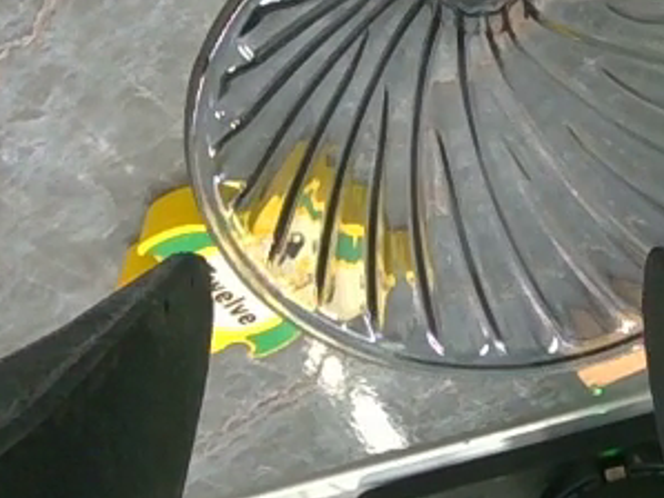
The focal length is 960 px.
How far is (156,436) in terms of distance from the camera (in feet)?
0.400

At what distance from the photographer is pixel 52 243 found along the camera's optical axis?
29.6 cm

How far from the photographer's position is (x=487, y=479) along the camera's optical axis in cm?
35.8

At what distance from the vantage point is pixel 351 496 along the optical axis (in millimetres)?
379

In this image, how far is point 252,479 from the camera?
0.372 meters

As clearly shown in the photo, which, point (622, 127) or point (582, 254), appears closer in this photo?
point (622, 127)

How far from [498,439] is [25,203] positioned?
182 millimetres

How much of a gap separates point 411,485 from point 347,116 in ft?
0.559

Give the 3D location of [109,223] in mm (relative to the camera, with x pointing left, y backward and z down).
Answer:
(64, -290, -8)

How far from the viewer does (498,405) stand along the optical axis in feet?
1.116

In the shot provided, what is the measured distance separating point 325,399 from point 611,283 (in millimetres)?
108

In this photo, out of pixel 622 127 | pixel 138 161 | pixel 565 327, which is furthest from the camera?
pixel 565 327

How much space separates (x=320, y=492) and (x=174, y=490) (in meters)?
0.251

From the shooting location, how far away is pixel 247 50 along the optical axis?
23.7cm

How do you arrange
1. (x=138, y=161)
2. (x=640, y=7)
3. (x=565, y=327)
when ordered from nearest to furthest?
(x=640, y=7)
(x=138, y=161)
(x=565, y=327)

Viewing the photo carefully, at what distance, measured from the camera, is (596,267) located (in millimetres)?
285

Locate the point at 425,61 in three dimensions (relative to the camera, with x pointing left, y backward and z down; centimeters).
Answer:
(-2.4, -24.3, -4.8)

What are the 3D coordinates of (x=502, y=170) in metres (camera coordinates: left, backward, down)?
(-0.048, -0.265, -0.022)

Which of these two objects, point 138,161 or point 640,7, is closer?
point 640,7

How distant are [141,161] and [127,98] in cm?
2.1

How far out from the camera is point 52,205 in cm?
28.6

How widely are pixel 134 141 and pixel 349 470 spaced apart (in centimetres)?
16.0
